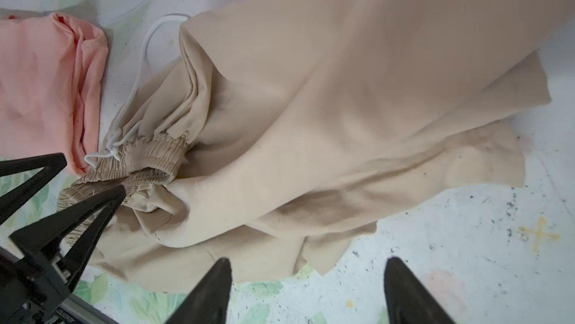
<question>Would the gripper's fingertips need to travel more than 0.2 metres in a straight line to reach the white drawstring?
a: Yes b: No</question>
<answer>a</answer>
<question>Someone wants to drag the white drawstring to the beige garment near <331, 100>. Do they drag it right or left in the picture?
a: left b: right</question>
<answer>b</answer>
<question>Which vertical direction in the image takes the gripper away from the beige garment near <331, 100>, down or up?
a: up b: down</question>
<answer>b</answer>
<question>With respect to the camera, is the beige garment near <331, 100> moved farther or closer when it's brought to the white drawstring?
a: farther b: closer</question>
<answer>a</answer>
